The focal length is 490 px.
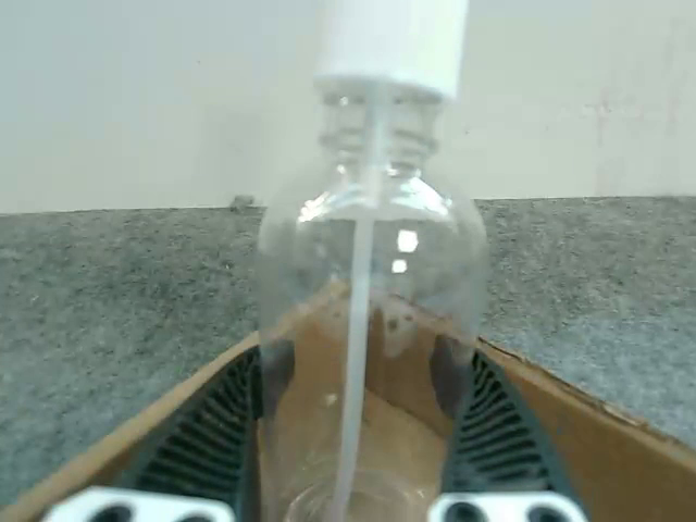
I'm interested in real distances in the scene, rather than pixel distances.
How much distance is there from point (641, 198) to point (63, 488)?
307 mm

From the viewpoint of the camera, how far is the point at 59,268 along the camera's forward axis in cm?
23.0

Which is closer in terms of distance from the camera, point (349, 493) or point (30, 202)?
point (349, 493)

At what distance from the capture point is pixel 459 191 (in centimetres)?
28.1

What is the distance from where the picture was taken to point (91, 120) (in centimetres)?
24.0

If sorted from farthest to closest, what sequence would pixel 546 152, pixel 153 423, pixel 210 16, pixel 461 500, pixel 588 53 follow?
pixel 546 152
pixel 588 53
pixel 210 16
pixel 153 423
pixel 461 500

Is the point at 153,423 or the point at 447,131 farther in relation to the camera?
the point at 447,131

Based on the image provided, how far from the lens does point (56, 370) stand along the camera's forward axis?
18.1cm

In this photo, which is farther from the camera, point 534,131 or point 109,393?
point 534,131

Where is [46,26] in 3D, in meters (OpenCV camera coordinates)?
(-0.139, -0.103, 0.215)

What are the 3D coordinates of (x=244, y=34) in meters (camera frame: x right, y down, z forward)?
(-0.053, -0.103, 0.224)

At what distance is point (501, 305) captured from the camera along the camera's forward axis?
0.213 meters

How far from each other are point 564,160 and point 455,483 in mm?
236

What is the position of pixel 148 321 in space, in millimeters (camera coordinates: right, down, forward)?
(-88, 25, 202)

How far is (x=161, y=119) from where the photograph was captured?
24.3 cm

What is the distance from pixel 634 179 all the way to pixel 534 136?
0.072 metres

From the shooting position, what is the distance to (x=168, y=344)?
192mm

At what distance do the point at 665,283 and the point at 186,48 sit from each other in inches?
9.63

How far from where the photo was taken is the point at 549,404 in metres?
0.126

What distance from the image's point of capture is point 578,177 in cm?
28.3

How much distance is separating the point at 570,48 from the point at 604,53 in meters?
0.018

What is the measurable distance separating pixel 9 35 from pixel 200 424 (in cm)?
21.9

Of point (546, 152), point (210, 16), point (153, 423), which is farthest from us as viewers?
point (546, 152)
